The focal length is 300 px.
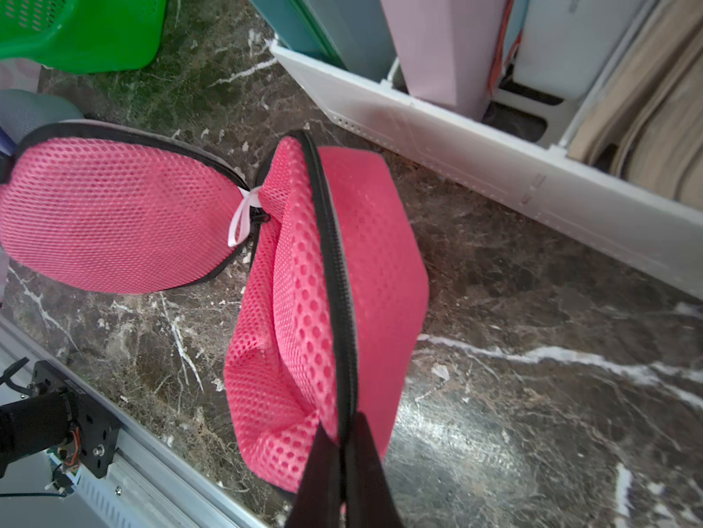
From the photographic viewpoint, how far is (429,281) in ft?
0.733

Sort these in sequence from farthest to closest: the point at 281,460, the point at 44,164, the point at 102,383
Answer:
the point at 102,383 → the point at 44,164 → the point at 281,460

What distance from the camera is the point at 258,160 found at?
28.7cm

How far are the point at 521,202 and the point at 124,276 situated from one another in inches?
10.20

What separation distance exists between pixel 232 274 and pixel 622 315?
0.302 m

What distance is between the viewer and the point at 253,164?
28.9cm

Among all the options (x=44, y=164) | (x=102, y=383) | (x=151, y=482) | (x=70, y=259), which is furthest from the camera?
(x=102, y=383)

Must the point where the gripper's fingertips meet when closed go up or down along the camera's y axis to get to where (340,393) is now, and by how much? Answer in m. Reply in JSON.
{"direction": "up", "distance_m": 0.019}

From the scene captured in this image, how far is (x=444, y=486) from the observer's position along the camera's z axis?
21.4 cm

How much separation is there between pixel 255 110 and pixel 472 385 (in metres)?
0.298

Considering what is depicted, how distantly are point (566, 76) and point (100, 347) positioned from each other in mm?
532

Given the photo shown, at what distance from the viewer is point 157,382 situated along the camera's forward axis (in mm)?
327

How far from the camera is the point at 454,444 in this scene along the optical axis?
0.213 meters

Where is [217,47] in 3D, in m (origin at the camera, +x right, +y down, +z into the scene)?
(-0.147, -0.220, 0.314)

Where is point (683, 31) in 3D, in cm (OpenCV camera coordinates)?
(9.1, -6.0, 8.7)

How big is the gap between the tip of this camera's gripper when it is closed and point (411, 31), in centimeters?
12.8

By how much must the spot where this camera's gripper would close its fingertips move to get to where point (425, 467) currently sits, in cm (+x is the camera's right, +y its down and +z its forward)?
(5.8, 8.7, 12.4)

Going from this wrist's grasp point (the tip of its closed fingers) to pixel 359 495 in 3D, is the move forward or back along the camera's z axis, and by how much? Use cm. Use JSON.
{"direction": "back", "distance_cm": 3.1}

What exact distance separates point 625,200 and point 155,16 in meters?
0.465

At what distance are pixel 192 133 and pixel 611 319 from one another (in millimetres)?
399

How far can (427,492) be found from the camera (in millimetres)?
218

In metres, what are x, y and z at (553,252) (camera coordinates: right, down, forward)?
(0.129, -0.007, 0.197)

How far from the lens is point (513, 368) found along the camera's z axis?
0.663 feet

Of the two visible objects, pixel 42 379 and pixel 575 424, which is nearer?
pixel 575 424

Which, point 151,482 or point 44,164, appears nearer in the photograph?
point 44,164

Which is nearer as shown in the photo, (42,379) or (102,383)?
(102,383)

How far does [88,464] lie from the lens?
35.1 cm
